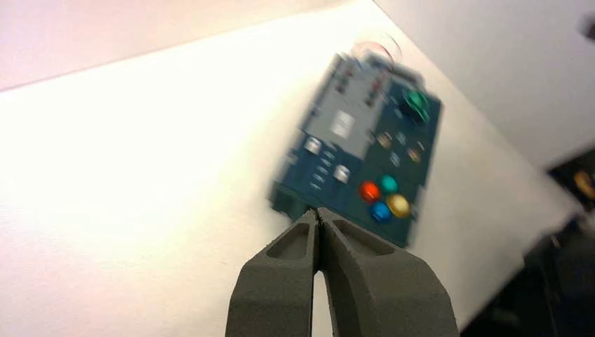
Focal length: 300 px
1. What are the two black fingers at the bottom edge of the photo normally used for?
gripping objects
2. Looking at this photo, what's the depth of the box located at x=351, y=141 (meters)?
0.499
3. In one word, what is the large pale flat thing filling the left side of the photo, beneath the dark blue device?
table
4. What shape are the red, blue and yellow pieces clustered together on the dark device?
round
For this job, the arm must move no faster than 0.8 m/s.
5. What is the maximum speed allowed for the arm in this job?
0.8 m/s
